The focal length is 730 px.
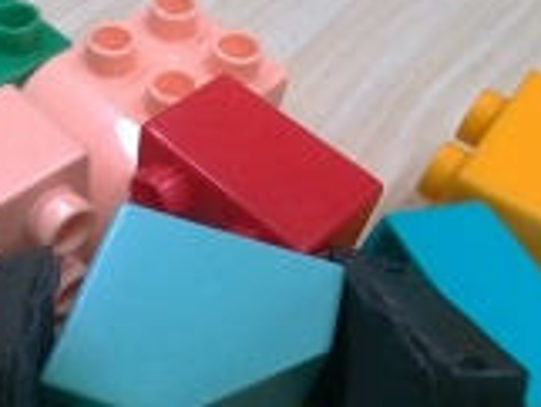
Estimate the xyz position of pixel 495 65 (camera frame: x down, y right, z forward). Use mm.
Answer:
(-32, 51, 187)

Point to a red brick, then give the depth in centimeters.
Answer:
[253,166], 11.6 centimeters

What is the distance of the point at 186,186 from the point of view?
4.64 inches

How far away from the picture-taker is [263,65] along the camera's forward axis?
142 mm

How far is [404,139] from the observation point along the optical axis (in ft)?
0.541

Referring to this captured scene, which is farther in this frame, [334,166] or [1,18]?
[1,18]

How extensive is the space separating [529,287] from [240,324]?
1.52 inches

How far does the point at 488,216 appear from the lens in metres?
0.116

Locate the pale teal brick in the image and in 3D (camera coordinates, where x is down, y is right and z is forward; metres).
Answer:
[189,348], at (0.016, -0.009, 0.081)

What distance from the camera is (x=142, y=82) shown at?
0.134 m

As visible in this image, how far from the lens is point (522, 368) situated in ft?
0.238

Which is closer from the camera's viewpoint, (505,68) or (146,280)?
(146,280)

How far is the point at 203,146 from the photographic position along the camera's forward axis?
0.117 meters

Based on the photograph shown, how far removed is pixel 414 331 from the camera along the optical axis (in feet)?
0.259

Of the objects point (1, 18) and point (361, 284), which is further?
point (1, 18)

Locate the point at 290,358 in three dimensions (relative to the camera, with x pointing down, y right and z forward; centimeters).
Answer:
(1.8, 0.2, 8.4)

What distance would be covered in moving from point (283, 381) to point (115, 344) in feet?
0.067
